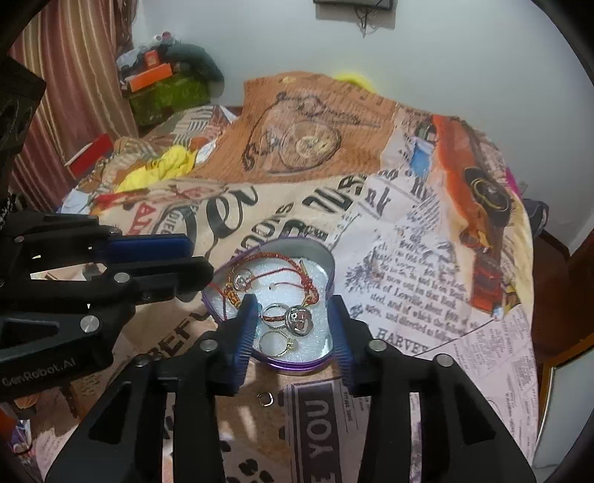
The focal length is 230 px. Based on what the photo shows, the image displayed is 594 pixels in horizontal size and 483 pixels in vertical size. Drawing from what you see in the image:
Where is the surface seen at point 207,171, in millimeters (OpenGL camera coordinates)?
(-186, 168, -478)

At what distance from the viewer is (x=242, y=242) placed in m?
0.213

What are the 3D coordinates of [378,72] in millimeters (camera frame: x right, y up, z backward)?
(467, 903, -878)

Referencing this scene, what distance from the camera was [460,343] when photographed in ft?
0.466

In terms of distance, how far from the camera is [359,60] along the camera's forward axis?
2.854 feet

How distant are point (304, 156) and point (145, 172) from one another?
37.8 centimetres

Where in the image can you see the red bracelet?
(293, 268)

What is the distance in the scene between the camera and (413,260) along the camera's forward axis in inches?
7.65

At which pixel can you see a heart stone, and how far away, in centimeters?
[299, 320], 14.8 centimeters

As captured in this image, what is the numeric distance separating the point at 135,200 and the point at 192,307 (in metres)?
0.203

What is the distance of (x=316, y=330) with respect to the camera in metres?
0.142

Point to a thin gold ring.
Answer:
[275, 344]

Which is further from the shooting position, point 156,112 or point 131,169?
point 156,112

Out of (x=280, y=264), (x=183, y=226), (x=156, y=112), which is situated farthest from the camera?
(x=156, y=112)

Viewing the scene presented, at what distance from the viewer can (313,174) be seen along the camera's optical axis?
0.384 metres

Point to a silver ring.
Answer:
(275, 316)

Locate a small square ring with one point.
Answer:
(266, 398)

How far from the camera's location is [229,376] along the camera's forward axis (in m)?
0.068

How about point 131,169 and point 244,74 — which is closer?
point 131,169

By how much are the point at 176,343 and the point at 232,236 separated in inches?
4.86

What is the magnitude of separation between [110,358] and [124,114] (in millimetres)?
1869

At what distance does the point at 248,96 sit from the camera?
1.680ft
